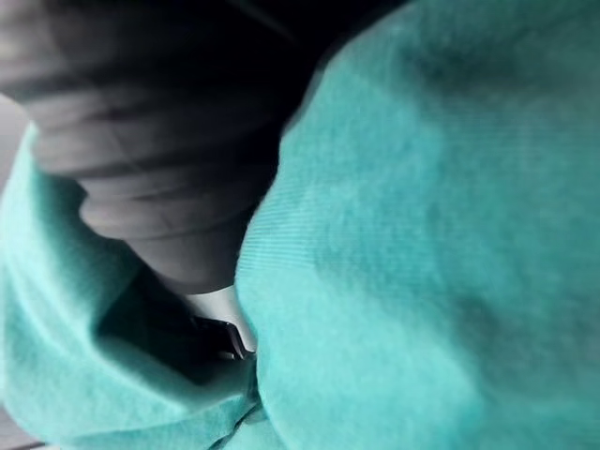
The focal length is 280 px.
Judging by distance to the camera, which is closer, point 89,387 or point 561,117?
point 561,117

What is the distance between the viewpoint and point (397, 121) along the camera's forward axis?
0.149ft

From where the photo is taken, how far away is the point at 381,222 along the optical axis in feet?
0.157

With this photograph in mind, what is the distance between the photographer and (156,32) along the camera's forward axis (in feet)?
0.186

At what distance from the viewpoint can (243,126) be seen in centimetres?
6.2

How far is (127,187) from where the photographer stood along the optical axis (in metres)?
0.063

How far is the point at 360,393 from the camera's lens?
0.179 ft

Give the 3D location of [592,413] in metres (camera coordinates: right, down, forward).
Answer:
(0.042, 0.025, 0.038)

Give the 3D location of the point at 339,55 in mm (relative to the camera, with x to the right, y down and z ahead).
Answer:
(8, -32, 50)

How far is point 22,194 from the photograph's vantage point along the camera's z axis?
0.066m

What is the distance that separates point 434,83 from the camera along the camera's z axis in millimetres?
43

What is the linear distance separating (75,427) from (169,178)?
0.259 feet

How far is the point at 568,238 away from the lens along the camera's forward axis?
3.7 cm

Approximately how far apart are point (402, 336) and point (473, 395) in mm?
12

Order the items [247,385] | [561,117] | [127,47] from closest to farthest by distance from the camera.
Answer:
[561,117] → [127,47] → [247,385]

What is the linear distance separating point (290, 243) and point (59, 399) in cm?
8.1

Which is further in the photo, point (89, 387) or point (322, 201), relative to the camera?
point (89, 387)

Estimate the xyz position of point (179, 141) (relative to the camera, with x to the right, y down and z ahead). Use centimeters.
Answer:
(-2.3, -1.9, 5.7)

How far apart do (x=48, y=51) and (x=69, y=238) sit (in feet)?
0.130

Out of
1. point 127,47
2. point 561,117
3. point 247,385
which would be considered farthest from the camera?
point 247,385

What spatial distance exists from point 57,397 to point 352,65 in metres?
0.110
